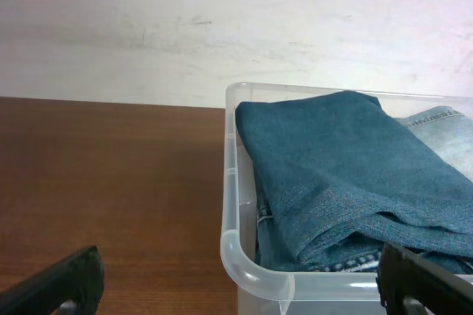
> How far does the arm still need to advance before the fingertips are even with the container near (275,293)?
1.8 centimetres
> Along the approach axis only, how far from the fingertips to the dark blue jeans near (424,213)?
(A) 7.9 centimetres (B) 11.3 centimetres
(A)
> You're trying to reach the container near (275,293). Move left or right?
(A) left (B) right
(B)
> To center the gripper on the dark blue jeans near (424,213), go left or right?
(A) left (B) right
(B)
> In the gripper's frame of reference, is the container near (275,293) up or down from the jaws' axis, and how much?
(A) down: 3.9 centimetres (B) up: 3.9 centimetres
(A)
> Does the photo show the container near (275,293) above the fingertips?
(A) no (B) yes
(A)
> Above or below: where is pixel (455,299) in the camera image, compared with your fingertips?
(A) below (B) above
(A)
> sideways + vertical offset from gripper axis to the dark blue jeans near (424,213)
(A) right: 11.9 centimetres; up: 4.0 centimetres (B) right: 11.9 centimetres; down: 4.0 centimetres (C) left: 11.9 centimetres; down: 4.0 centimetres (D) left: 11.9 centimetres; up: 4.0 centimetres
(B)
